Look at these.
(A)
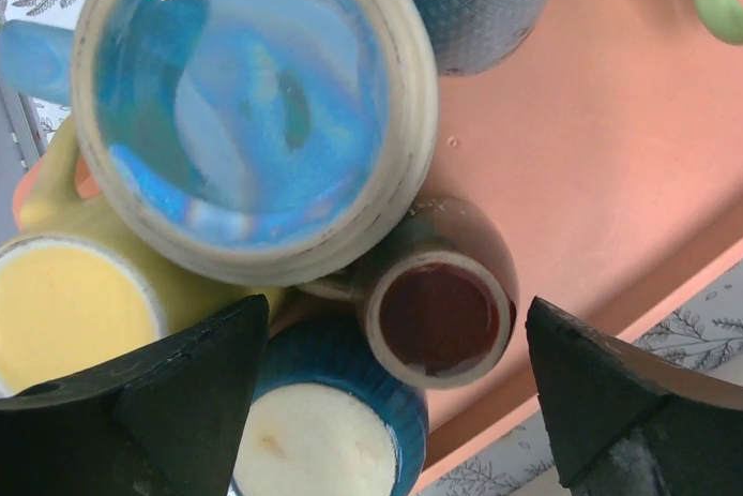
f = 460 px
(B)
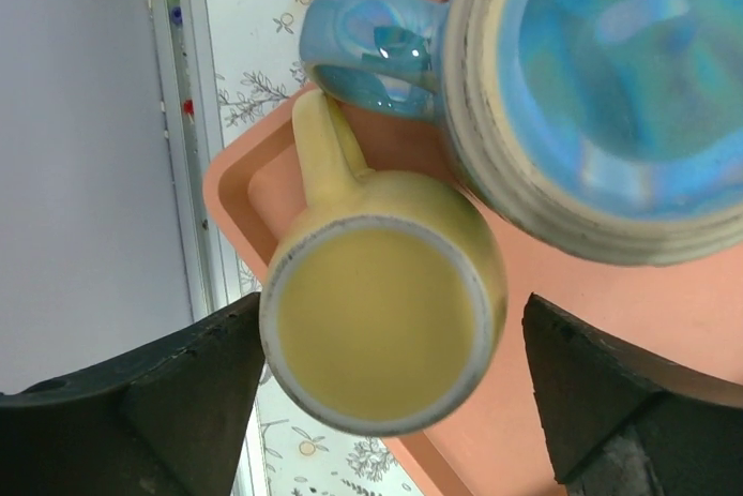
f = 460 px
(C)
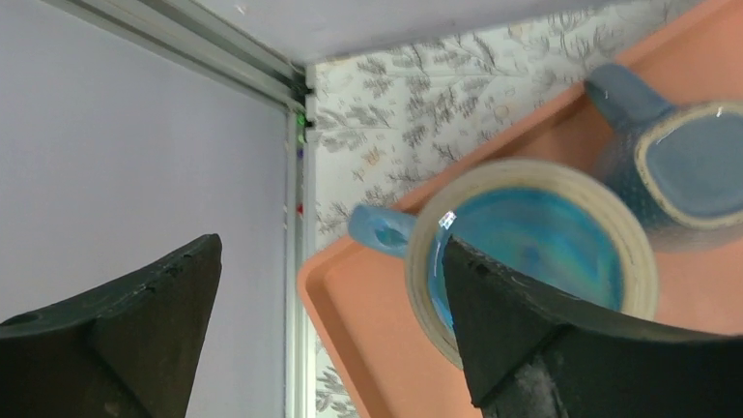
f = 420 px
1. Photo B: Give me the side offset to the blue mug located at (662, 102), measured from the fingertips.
right by 5.2 centimeters
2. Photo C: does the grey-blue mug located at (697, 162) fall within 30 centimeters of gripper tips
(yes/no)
yes
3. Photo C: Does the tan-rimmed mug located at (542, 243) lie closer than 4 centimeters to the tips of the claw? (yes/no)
no
